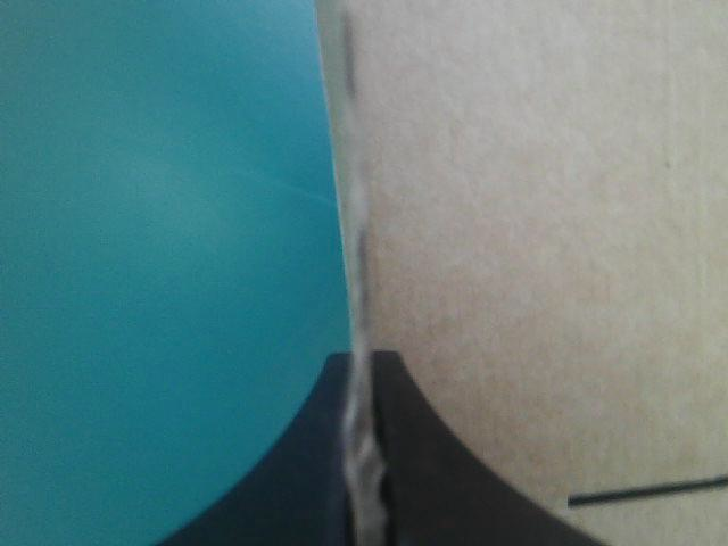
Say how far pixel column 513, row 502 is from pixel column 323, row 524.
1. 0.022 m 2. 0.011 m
1. 0.022 m
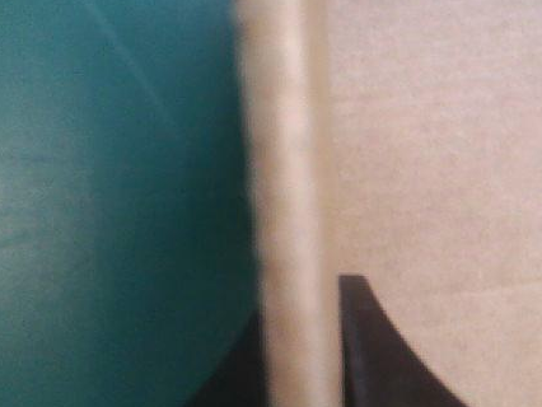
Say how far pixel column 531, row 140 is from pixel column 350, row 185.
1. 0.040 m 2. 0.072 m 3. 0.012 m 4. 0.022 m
1. 0.040 m
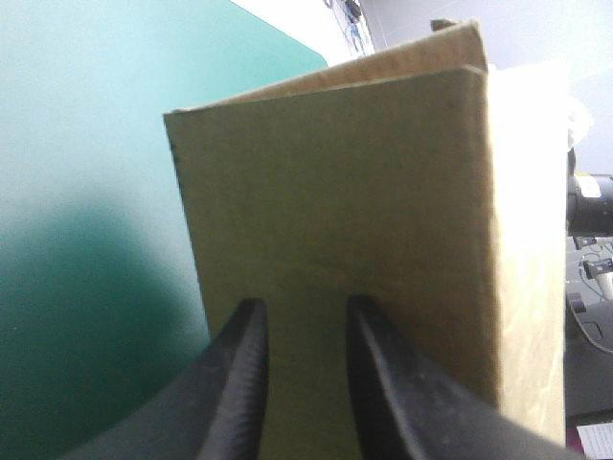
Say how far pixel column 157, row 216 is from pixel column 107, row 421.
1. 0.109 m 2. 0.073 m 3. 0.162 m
3. 0.162 m
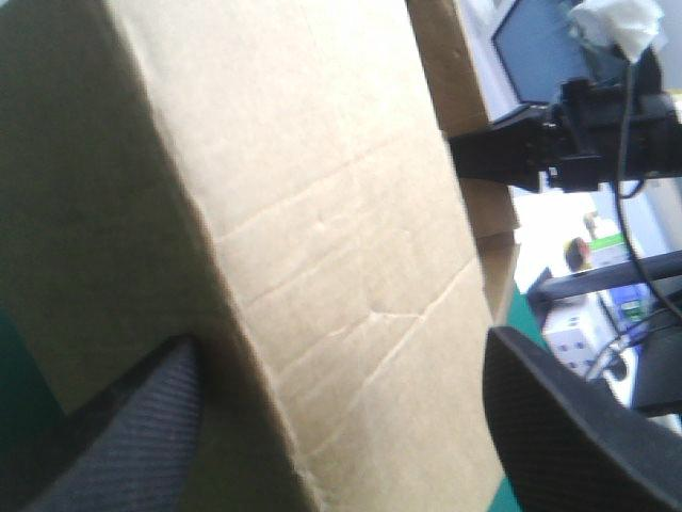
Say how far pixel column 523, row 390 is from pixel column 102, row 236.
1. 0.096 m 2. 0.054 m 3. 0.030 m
1. 0.096 m
